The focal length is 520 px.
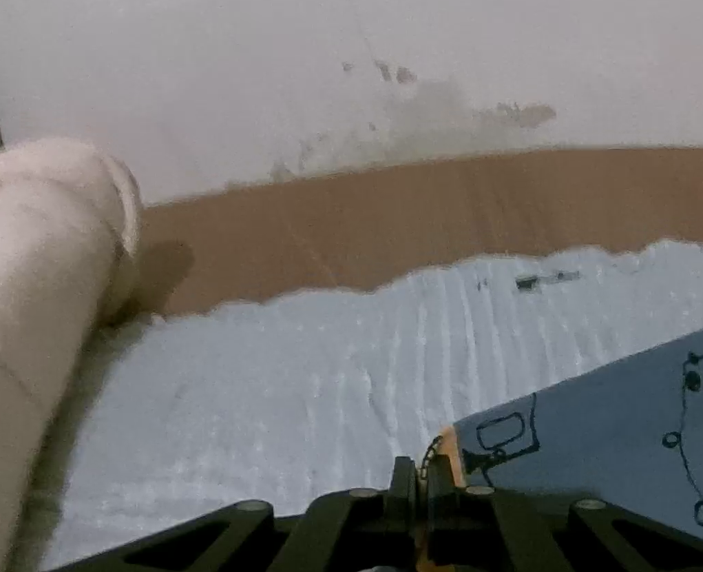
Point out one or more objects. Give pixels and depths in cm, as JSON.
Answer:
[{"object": "pale blue sheet", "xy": [292, 378], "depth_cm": 37.3}, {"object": "stained white wall", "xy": [382, 7], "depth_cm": 103.8}]

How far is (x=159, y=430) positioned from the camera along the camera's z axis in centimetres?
34.9

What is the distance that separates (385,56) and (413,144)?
22.2 cm

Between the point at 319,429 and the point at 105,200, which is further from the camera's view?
the point at 105,200

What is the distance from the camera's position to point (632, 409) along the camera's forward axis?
0.163 metres

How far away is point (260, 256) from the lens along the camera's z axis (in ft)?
2.577

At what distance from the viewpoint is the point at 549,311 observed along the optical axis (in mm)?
383

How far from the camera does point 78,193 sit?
53.8 cm

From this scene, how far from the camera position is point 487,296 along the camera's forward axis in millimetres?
419

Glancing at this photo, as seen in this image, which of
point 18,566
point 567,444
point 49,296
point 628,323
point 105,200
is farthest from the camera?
point 105,200

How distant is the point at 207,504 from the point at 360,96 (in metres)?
1.039

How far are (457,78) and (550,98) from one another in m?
0.222

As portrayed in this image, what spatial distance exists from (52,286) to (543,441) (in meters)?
0.420

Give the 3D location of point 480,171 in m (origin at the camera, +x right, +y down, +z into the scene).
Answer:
(0.253, -0.233, 0.991)

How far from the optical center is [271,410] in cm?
34.6

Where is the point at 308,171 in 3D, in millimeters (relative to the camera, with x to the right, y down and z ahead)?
(-110, -281, 1240)

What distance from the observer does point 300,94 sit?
1.152 m

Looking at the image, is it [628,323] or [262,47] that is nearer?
[628,323]
